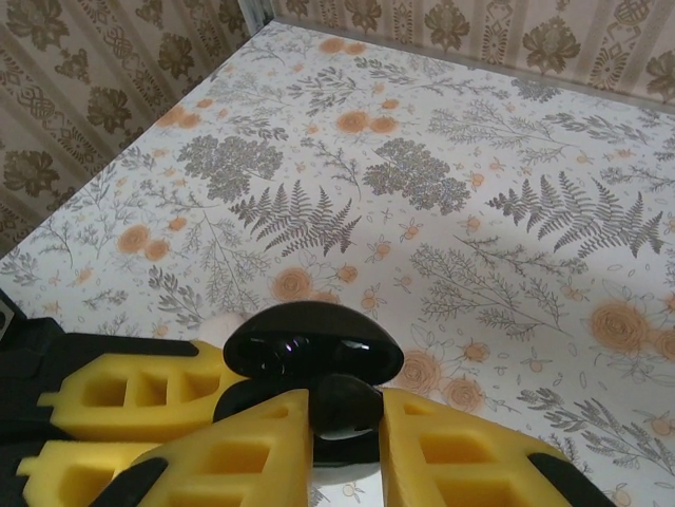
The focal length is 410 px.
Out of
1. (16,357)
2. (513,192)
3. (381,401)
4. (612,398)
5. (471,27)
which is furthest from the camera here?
(471,27)

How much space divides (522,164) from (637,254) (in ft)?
0.469

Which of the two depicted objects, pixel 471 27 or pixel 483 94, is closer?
pixel 483 94

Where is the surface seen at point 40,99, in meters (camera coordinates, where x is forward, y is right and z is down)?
(0.542, -0.399, -0.204)

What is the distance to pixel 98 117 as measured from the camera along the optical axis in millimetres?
609

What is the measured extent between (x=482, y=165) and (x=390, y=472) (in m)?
0.434

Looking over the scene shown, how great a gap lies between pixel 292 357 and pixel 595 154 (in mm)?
453

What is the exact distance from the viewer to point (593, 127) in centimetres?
45.6

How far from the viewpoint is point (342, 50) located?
61.8 cm

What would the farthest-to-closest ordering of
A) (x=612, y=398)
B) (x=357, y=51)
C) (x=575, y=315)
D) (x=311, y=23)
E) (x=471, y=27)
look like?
(x=311, y=23) → (x=357, y=51) → (x=471, y=27) → (x=575, y=315) → (x=612, y=398)

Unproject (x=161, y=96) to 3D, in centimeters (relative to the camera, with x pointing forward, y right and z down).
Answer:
(67.6, -29.5, -25.8)

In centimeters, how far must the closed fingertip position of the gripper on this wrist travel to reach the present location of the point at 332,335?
1.8

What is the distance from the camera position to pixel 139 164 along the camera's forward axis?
0.561 metres

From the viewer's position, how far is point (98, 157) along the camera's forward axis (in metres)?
0.634

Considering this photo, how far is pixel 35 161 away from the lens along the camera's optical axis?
56.5 cm

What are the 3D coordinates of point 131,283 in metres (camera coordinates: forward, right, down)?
(0.455, -0.232, 0.034)

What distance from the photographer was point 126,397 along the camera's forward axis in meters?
0.108

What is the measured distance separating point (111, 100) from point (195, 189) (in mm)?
243

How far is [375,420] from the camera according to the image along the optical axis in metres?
0.087

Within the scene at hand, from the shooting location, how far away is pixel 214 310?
41.7cm

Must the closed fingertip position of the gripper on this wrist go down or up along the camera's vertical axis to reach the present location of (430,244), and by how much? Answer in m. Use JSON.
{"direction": "up", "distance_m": 0.044}

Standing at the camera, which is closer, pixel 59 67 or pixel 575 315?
pixel 575 315

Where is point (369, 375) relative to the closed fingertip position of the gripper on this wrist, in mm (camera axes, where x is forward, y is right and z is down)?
(20, 7, -2)

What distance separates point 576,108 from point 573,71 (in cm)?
7.4

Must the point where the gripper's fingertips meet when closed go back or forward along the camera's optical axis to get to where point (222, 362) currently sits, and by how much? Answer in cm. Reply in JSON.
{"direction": "forward", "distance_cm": 3.0}

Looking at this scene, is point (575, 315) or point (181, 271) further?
point (181, 271)

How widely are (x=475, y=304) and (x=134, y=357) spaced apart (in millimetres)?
314
